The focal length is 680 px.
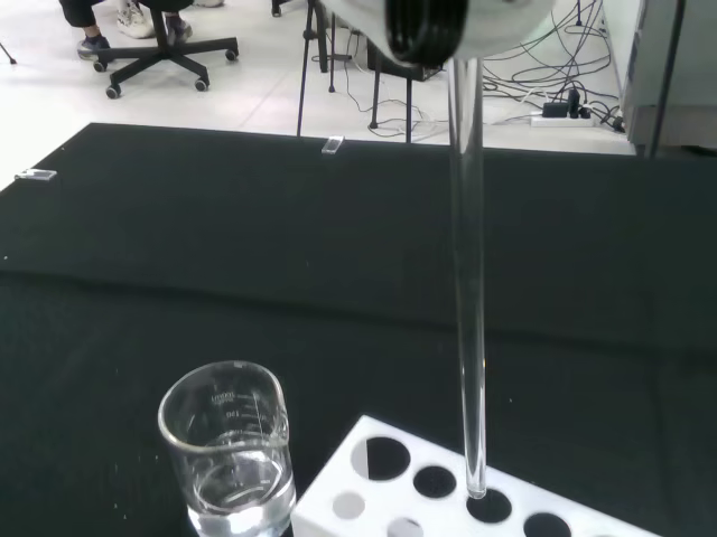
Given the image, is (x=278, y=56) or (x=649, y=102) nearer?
(x=649, y=102)

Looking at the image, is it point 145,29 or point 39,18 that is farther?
point 39,18

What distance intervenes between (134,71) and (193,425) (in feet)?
9.318

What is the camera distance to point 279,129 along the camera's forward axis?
8.508 ft

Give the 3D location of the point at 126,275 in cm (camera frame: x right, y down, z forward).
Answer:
(-22.1, 0.6, 64.6)

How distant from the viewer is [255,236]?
0.690m

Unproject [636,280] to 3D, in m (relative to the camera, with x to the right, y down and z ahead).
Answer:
(0.243, 0.009, 0.609)

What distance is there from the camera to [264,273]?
63.9 centimetres

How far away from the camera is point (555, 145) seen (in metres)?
2.452

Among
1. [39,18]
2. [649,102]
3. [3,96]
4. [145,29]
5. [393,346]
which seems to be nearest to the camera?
[393,346]

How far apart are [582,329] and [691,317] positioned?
9.2 centimetres

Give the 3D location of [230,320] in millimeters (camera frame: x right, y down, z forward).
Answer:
(-113, 44, 586)

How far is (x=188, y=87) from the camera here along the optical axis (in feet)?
9.724

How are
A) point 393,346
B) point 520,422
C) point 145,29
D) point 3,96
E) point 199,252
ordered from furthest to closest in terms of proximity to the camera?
point 145,29
point 3,96
point 199,252
point 393,346
point 520,422

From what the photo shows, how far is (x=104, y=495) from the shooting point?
0.449 metres

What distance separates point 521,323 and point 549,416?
0.101 metres

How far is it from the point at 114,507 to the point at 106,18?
12.325 ft

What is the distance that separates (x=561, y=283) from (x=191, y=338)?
32.5 centimetres

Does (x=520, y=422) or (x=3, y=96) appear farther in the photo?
(x=3, y=96)

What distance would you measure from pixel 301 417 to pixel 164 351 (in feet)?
0.456

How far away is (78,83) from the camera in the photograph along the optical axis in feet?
10.038

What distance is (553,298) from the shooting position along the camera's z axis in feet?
1.947

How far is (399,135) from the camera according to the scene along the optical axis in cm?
249.7
